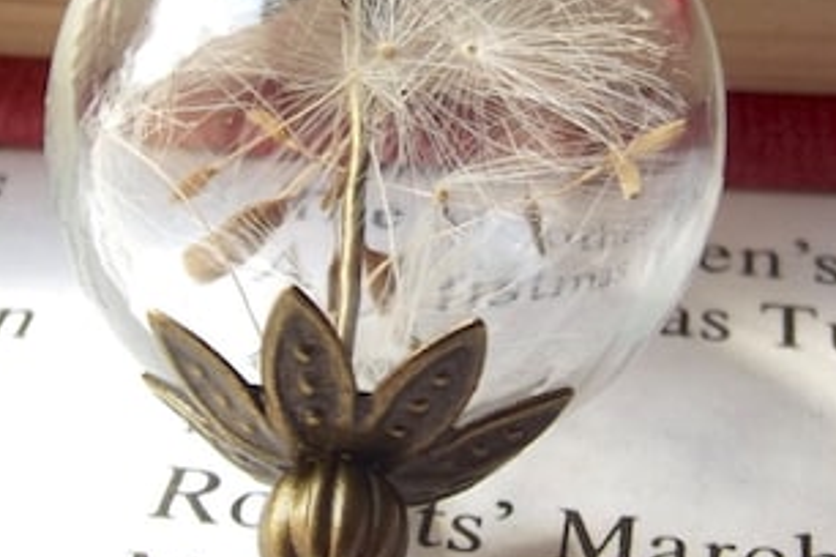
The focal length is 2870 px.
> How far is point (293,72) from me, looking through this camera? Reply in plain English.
The depth is 10.8 cm.
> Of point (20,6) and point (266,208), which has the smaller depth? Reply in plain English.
I'd say point (266,208).
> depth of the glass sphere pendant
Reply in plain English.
Depth: 10.8 cm.
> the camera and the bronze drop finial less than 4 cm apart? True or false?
false
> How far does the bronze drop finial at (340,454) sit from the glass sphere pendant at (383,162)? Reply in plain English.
About 1.2 cm apart.
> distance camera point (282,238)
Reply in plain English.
It's 10.9 cm away.
